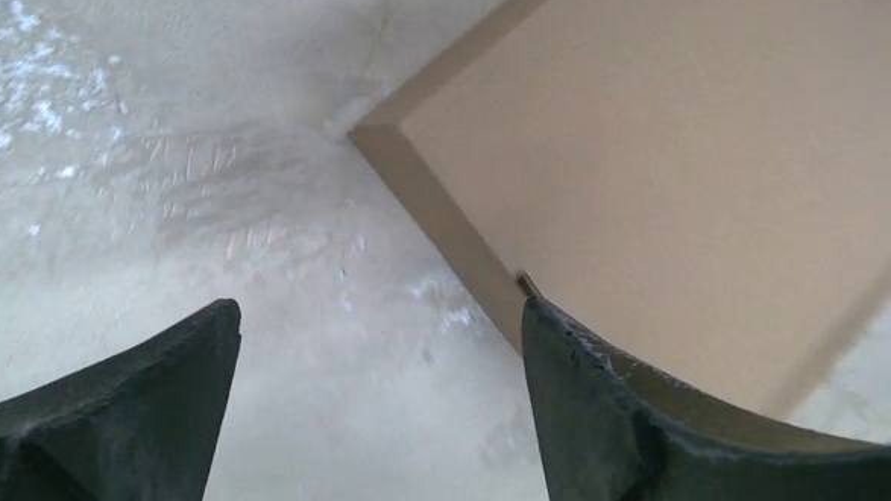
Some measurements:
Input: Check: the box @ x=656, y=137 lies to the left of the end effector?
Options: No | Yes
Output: No
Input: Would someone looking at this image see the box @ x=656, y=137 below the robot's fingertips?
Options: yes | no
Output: no
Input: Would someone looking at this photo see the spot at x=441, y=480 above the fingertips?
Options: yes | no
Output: no
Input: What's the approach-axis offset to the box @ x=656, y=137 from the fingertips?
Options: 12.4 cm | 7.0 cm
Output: 7.0 cm
